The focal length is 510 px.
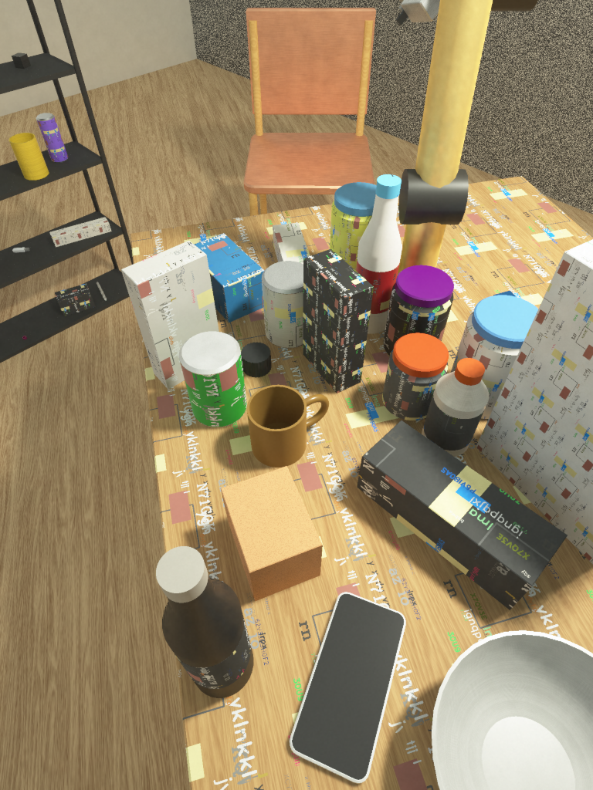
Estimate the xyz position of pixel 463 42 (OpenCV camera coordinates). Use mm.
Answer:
(184, -389, 566)

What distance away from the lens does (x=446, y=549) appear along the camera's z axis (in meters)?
0.550

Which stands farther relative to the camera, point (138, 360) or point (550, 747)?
point (138, 360)

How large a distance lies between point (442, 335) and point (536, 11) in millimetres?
2250

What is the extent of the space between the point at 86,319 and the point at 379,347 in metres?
1.526

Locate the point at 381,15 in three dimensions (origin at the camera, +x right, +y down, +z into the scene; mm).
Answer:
(438, -1969, 2664)

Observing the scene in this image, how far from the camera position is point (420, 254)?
2.455ft

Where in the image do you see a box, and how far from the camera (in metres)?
(232, 278), 0.775 metres

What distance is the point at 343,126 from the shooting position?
3.092m

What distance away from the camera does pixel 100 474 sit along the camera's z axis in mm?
1518

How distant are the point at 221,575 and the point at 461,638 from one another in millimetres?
252

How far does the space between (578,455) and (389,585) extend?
0.765 ft

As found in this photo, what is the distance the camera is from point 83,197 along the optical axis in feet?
8.410

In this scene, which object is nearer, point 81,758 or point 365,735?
point 365,735

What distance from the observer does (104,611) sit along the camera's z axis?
1.263 metres

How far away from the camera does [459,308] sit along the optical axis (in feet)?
2.737

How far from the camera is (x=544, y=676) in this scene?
0.464m

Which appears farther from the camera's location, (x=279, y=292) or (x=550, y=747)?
(x=279, y=292)

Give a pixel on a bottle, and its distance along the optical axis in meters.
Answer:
(457, 407), 0.580 meters
